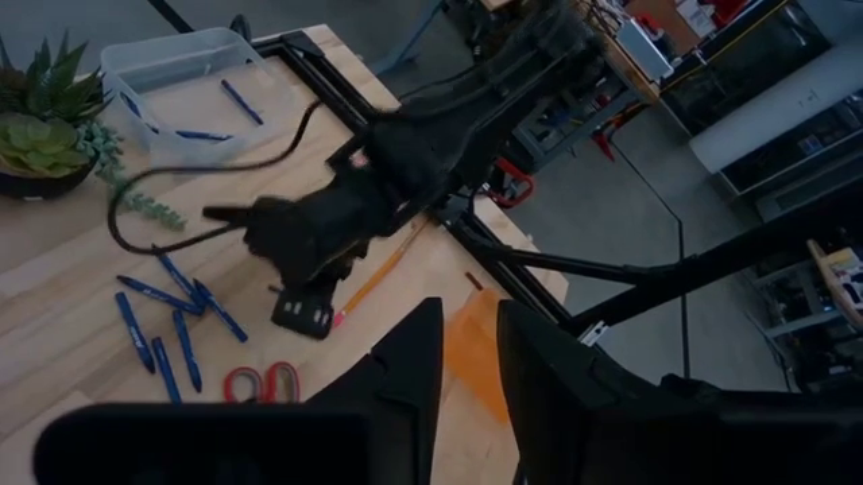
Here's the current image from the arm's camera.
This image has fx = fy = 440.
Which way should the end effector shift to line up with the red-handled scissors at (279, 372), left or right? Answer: Left, as far as I can tell.
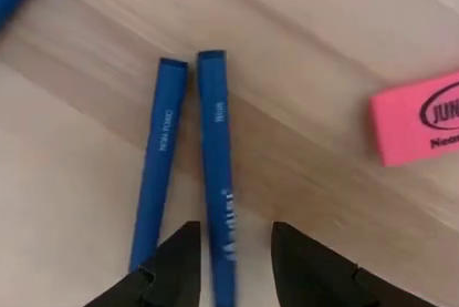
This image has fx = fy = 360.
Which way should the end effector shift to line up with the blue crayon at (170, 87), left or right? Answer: Left, as far as I can tell.
